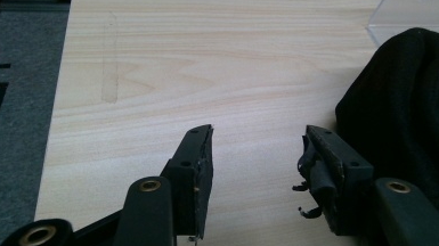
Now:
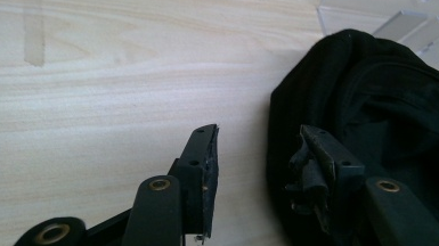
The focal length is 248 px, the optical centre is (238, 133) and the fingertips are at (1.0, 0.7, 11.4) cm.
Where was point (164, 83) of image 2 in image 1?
[224, 109]
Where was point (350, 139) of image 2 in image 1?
out of view
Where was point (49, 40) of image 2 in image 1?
[121, 81]
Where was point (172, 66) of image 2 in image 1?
[230, 93]
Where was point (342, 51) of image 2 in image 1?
[416, 46]
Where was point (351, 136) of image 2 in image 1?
out of view
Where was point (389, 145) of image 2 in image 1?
out of view
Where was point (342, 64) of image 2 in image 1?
[418, 62]
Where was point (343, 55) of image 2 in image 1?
[418, 50]
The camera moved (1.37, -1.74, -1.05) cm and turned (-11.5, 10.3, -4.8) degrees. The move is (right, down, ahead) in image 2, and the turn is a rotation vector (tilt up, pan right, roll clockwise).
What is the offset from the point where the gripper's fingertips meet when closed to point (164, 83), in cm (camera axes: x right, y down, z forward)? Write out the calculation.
In image 1: (224, 109)
Lens distortion: small
Without the rotation = (224, 109) rotated by (11.5, -10.3, 4.8) degrees = (181, 52)
Parallax in y = 52 − 83 = -31 px
Pixels from centre = 52 − 133 = -81 px
Depth = (focal length × move down − pixels from centre × move ahead) ÷ parallax = (248 × (-1.74) − (-81) × (-1.05)) ÷ (-31) = (-431.52 − 85.05) ÷ (-31) = -516.57 ÷ (-31) = 16.7 cm
Right of the camera = (x − centre x) × depth ÷ focal length = (164 − 238) × 16.7 ÷ 248 = -5.0 cm
Down from the camera = (y − centre y) × depth ÷ focal length = (83 − 133) × 16.7 ÷ 248 = -3.4 cm
From the fingertips = (right, down, depth) − fingertips = (-5.0, -3.4, 16.7) − (1.0, 0.7, 11.4) = (-6.0, -4.1, 5.3) cm
Between the fingers? no
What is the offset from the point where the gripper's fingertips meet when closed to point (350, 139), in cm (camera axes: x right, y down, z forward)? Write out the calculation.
In image 1: out of view, so can't triangulate
Depth ≈ 16.5 cm
Right of the camera = (x − centre x) × depth ÷ focal length = (350 − 238) × 16.5 ÷ 248 = 7.5 cm
Down from the camera = (y − centre y) × depth ÷ focal length = (139 − 133) × 16.5 ÷ 248 = 0.4 cm
From the fingertips = (right, down, depth) − fingertips = (7.5, 0.4, 16.5) − (1.0, 0.7, 11.4) = (6.5, -0.3, 5.1) cm
Between the fingers? no
